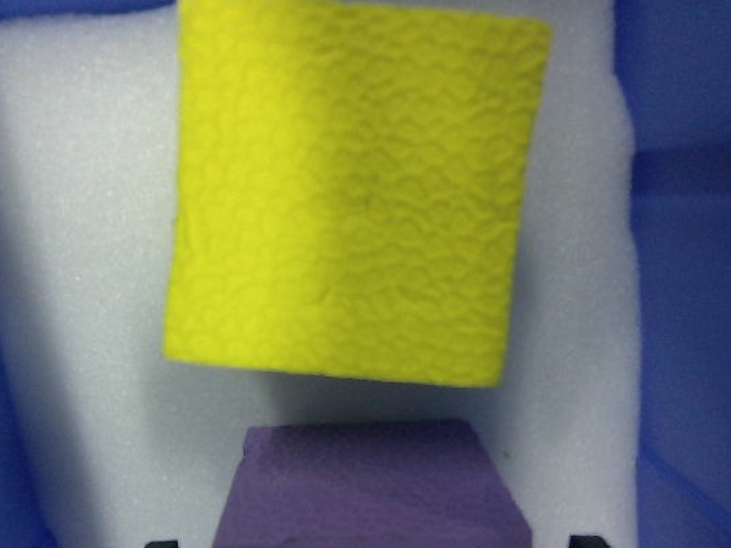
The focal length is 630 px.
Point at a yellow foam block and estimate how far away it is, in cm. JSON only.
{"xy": [353, 136], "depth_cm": 10.2}
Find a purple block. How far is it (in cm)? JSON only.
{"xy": [368, 537], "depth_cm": 12.1}
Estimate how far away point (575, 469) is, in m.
0.18
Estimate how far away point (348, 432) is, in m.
0.17
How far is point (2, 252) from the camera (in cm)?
16.7
